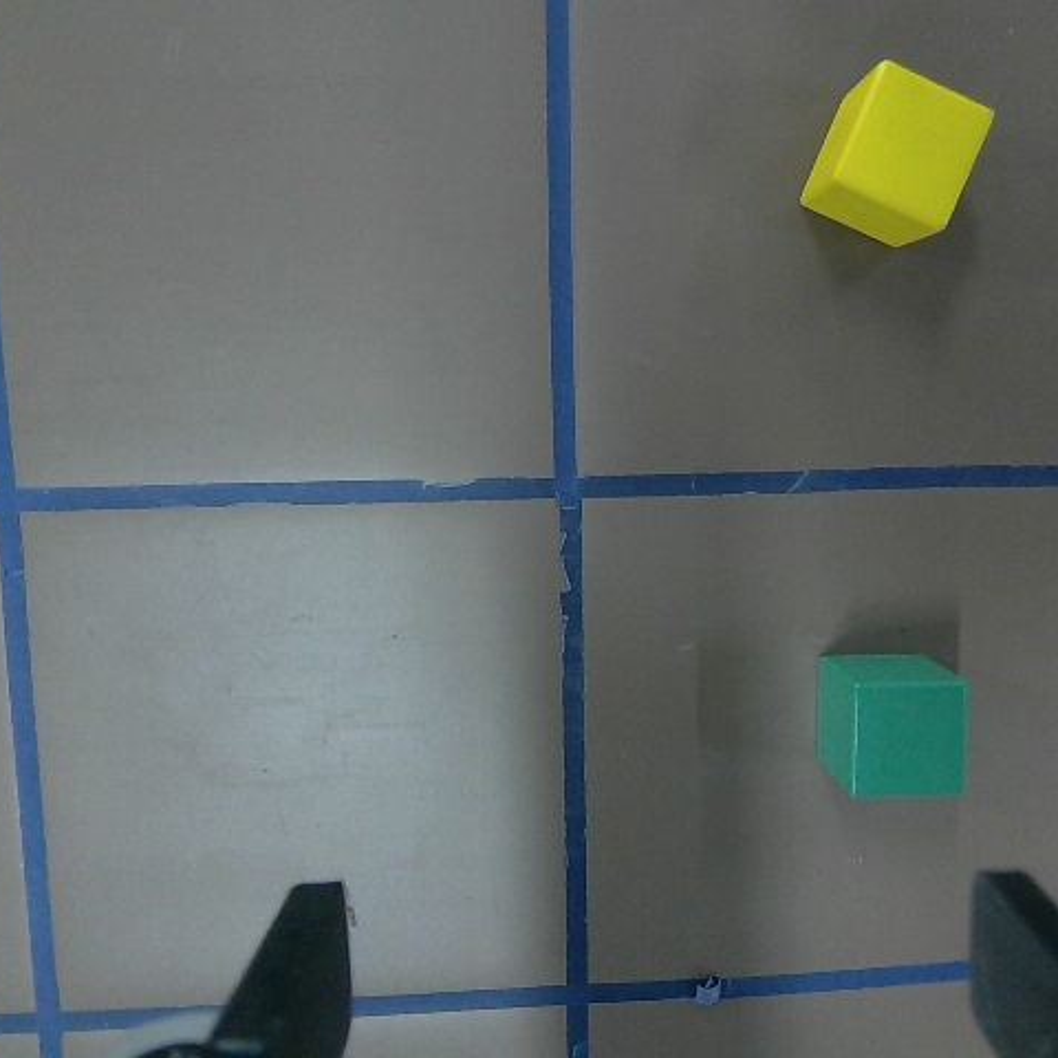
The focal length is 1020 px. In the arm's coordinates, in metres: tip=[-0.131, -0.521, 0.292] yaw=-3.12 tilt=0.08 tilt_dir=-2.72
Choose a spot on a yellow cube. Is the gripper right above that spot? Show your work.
Yellow cube: at (900, 148)
Where the gripper would land: (554, 609)
Gap right in the image ≈ 0.135 m
Gap up in the image ≈ 0.183 m
Image right, in the arm's axes = (cos(yaw), sin(yaw)) = (cos(-3.12), sin(-3.12)) = (-1.000, -0.022)
Image up, in the arm's axes = (-sin(yaw), cos(yaw)) = (0.022, -1.000)
Move = gap right * image right + gap up * image up = 0.135 * (-1.000, -0.022) + 0.183 * (0.022, -1.000) = (-0.131, -0.186) m
Target = tip + move = (-0.131, -0.521) + (-0.131, -0.186) = (-0.262, -0.707) m
Distance to move = sqrt((-0.131)^2 + (-0.186)^2) = 0.228 m
Lined up (within 0.02 m)? 0.228 >= 0.02, so no
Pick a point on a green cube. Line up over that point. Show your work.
Green cube: at (891, 726)
Where the gripper would land: (554, 609)
Gap right in the image ≈ 0.136 m
Gap up in the image ≈ -0.046 m
Image right, in the arm's axes = (cos(yaw), sin(yaw)) = (cos(-3.12), sin(-3.12)) = (-1.000, -0.022)
Image up, in the arm's axes = (-sin(yaw), cos(yaw)) = (0.022, -1.000)
Move = gap right * image right + gap up * image up = 0.136 * (-1.000, -0.022) + (-0.046) * (0.022, -1.000) = (-0.137, 0.043) m
Target = tip + move = (-0.131, -0.521) + (-0.137, 0.043) = (-0.268, -0.478) m
Distance to move = sqrt((-0.137)^2 + 0.043^2) = 0.144 m
Lined up already (within 0.02 m)? 0.144 >= 0.02, so no
